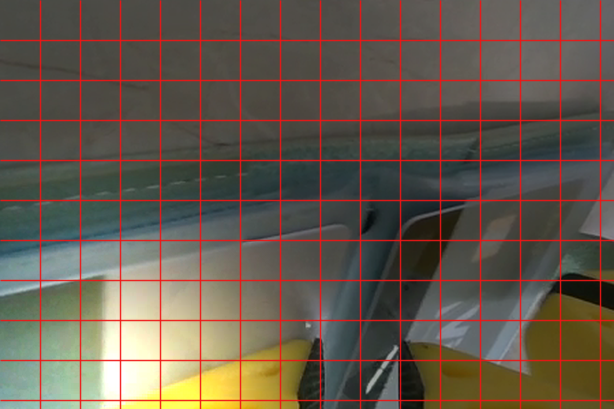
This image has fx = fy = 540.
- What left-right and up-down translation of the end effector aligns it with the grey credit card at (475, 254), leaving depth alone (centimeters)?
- 2.3cm to the right and 0.9cm up
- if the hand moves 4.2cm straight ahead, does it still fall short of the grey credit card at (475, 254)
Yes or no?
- No
